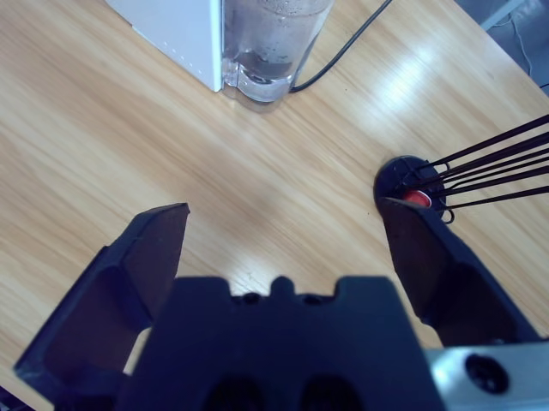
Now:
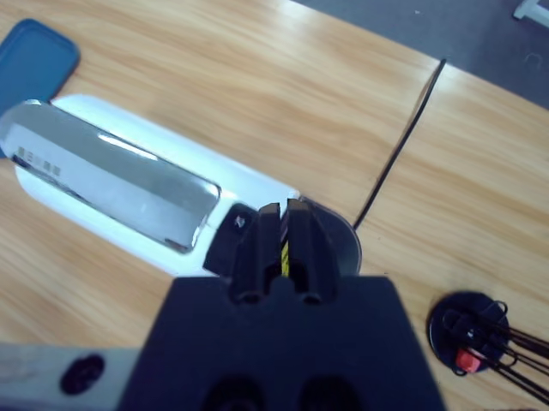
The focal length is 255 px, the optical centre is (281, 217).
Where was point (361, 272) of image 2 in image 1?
[322, 117]
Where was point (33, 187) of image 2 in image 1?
out of view
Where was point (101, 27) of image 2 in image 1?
out of view
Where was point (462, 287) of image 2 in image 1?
[410, 154]
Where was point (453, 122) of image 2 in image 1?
[422, 16]
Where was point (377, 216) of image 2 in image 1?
[349, 69]
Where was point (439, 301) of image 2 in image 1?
[389, 161]
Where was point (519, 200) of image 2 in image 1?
[464, 96]
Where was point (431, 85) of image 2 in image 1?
out of view
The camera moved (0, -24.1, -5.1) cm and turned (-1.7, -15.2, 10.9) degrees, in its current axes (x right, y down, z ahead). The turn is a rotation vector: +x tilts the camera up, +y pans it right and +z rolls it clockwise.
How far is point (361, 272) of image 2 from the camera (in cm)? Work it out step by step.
Match in image 1: (322, 117)
Lens distortion: small
Corrected for the turn = (322, 117) rotated by (1.7, 15.2, -10.9) degrees = (374, 87)
Shift in y = 87 - 272 = -185 px
Pixels from centre = 87 - 217 = -130 px
Depth = (focal length * move down - pixels from centre * move ahead) / shift = (255 * (-24.1) - (-130) * (-5.1)) / (-185) = (-6145.5 - 663) / (-185) = -6808.5 / (-185) = 36.8 cm
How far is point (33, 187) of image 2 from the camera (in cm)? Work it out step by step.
Match in image 1: out of view, so can't triangulate
Depth by eye ≈ 18.1 cm
